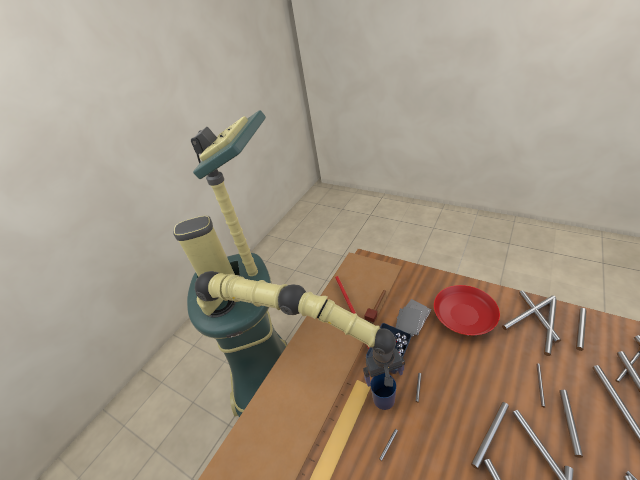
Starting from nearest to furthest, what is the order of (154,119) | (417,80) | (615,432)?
(615,432)
(154,119)
(417,80)

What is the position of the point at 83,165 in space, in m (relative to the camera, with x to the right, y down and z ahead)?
(-1.220, -0.384, 1.755)

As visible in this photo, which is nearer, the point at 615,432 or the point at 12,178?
the point at 615,432

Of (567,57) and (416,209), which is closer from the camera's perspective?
(567,57)

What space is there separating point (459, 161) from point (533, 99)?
68.5cm

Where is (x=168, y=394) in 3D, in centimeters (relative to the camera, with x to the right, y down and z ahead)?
(-97.1, 99.0, 218.1)

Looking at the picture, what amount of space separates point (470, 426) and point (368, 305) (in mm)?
611

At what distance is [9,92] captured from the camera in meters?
1.45

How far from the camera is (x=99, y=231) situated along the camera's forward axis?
190.0 cm

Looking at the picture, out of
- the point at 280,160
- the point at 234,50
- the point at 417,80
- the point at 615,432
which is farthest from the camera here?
the point at 280,160

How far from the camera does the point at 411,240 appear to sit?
2918mm

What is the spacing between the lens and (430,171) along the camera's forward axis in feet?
10.12

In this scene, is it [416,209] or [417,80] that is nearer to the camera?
[417,80]

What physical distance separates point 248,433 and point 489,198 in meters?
2.68

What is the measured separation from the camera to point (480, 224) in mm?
2942

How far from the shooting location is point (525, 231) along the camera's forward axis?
2801mm

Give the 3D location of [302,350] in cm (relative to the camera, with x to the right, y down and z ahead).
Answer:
(-7.5, 47.3, 145.7)

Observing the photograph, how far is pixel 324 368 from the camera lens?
4.531ft

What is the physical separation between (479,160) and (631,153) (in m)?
0.94

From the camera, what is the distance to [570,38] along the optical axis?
6.765 ft

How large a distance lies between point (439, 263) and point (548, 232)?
3.102 feet

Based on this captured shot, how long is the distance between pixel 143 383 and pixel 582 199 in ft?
11.31

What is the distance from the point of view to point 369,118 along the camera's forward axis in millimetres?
3048
